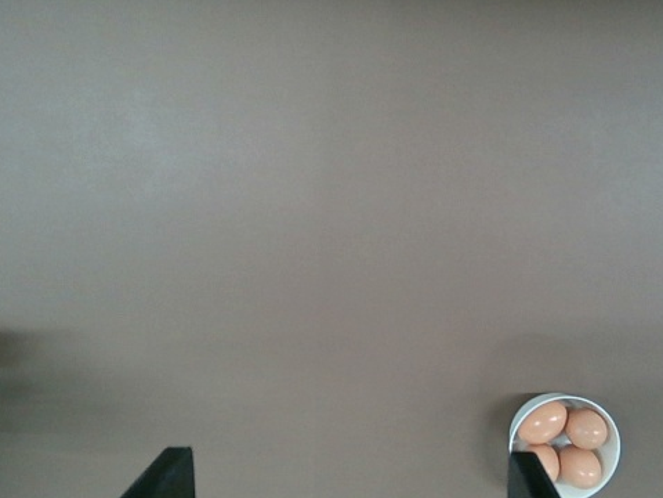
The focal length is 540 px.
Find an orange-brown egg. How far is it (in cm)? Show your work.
Pixel: (579, 465)
Endpoints: (560, 466), (600, 466)
Size in pixels = 600 - 560 = 40 px
True size ~ 4.2 cm
Depth = focal length * true size / size in pixels = 540 * 4.2 / 40 = 56.7 cm
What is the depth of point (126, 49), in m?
0.556
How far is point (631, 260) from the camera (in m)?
0.588
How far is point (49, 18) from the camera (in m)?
0.552
